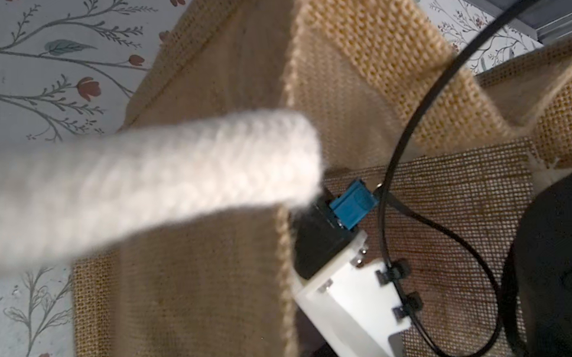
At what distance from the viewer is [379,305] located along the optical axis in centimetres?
16.6

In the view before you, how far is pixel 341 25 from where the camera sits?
104 millimetres

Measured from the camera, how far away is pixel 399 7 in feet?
0.32

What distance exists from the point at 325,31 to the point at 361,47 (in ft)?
0.04

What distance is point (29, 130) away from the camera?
10.24 inches

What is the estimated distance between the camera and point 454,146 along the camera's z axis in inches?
5.50

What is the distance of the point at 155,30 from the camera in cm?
32.2

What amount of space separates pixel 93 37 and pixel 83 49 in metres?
0.01

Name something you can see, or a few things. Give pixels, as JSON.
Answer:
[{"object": "rope handle", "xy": [18, 222]}]

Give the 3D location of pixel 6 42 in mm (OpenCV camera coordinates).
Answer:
(-182, -83, 262)

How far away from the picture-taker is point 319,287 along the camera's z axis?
0.15 meters

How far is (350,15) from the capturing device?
10.1 centimetres

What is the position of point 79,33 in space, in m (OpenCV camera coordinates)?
(-0.148, -0.097, 0.289)

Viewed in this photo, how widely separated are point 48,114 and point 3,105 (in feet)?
0.08
